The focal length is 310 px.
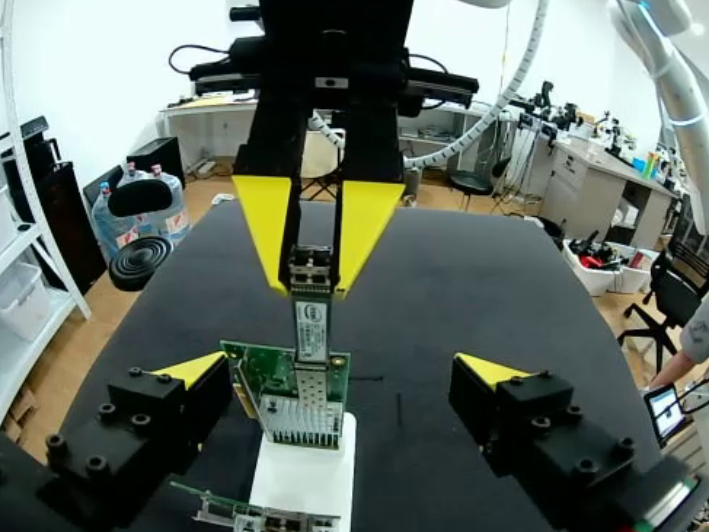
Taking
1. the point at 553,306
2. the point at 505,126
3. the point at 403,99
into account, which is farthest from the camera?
the point at 505,126

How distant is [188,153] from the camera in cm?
259.1

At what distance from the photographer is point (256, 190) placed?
0.331 ft

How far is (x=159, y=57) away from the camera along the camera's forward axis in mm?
1805

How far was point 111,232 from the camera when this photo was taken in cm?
141.0

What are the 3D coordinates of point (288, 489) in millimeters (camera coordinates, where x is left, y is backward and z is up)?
(49, -195, -181)

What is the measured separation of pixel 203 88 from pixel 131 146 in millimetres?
2570

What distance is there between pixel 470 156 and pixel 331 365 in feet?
9.285

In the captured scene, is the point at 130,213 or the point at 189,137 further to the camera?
the point at 189,137

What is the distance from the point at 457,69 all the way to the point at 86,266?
3.267 metres

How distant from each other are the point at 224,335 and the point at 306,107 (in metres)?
0.278

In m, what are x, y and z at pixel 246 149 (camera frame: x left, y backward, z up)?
(0.041, -0.106, 0.044)

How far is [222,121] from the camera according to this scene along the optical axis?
105.27 inches

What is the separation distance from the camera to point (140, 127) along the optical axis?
74.17 inches

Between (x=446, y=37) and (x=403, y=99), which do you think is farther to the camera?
(x=446, y=37)

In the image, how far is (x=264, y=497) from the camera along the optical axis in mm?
186

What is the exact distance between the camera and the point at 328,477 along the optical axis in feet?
0.679
